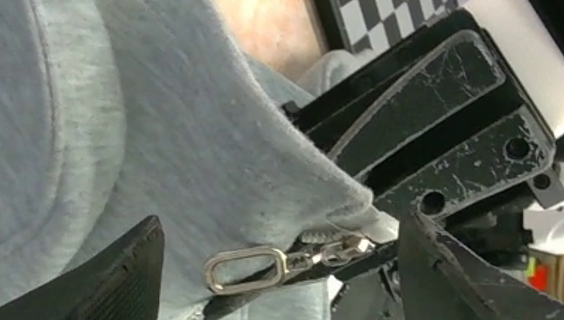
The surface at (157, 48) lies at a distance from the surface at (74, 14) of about 0.023 metres.
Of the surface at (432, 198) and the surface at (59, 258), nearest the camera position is the surface at (59, 258).
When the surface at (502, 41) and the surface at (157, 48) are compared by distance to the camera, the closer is the surface at (157, 48).
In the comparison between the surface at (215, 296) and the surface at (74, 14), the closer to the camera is the surface at (74, 14).
